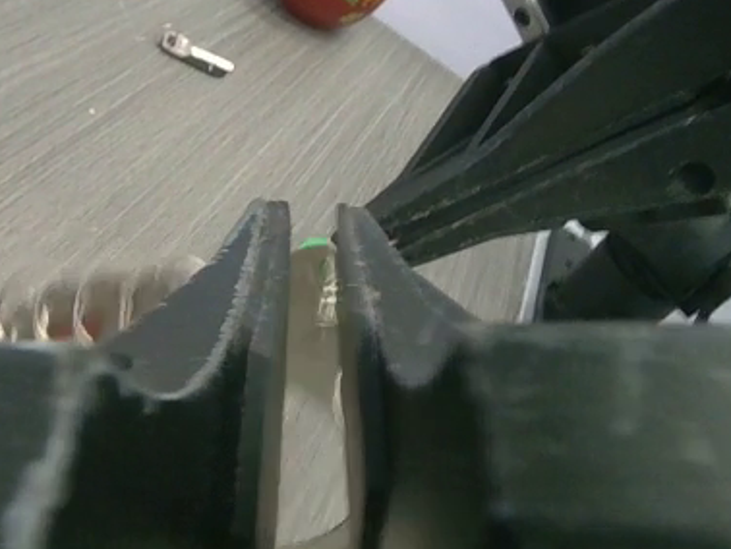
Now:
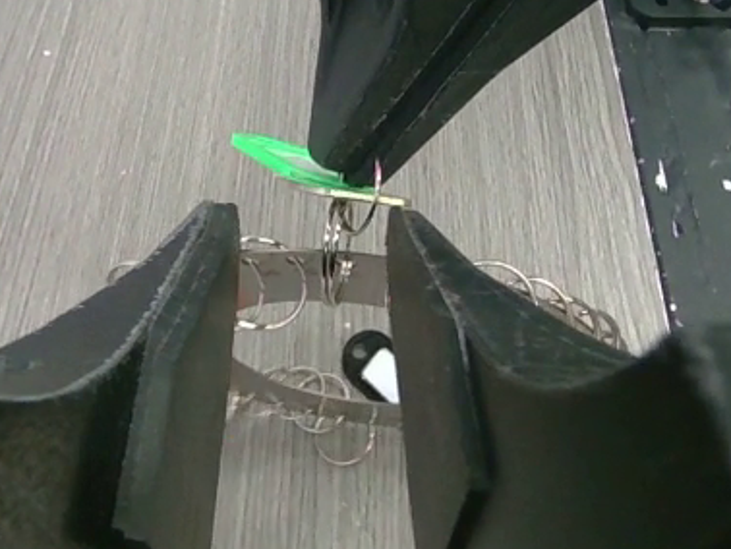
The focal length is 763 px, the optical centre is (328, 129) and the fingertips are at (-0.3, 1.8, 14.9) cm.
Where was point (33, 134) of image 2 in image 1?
[44, 154]
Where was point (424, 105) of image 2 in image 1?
[461, 218]
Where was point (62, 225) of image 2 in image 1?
[22, 231]
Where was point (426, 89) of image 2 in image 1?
[472, 206]
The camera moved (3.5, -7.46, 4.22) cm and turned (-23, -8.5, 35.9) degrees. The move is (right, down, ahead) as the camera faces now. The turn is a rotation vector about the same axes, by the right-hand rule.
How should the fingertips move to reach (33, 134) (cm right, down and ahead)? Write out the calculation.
In image 1: (44, 154)
Lens distortion: small
Without the rotation = (44, 154) rotated by (23, 8.5, -35.9) degrees = (130, -8)
Shift in y = -8 - 134 = -142 px
Pixels from centre = -8 - 129 = -137 px
Depth = (focal length × move down - pixels from centre × move ahead) / shift = (763 × (-7.46) - (-137) × 4.22) / (-142) = (-5691.98 - (-578.14)) / (-142) = -5113.84 / (-142) = 36.0 cm
Right of the camera = (x - centre x) × depth / focal length = (33 - 328) × 36.0 / 763 = -13.9 cm
Down from the camera = (y - centre y) × depth / focal length = (134 - 129) × 36.0 / 763 = 0.2 cm
Offset = (right, down, depth) - fingertips = (-13.9, 0.2, 36.0) - (-0.3, 1.8, 14.9) = (-13.6, -1.6, 21.1) cm
Between the fingers? no
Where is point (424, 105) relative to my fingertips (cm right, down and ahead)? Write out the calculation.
In image 1: (461, 218)
Lens distortion: small
Without the rotation = (461, 218) rotated by (23, 8.5, -35.9) degrees = (517, -222)
Shift in y = -222 - 105 = -327 px
Pixels from centre = -222 - 129 = -351 px
Depth = (focal length × move down - pixels from centre × move ahead) / shift = (763 × (-7.46) - (-351) × 4.22) / (-327) = (-5691.98 - (-1481.22)) / (-327) = -4210.76 / (-327) = 12.9 cm
Right of the camera = (x - centre x) × depth / focal length = (424 - 328) × 12.9 / 763 = 1.6 cm
Down from the camera = (y - centre y) × depth / focal length = (105 - 129) × 12.9 / 763 = -0.4 cm
Offset = (right, down, depth) - fingertips = (1.6, -0.4, 12.9) - (-0.3, 1.8, 14.9) = (1.9, -2.2, -2.0) cm
Between the fingers? no
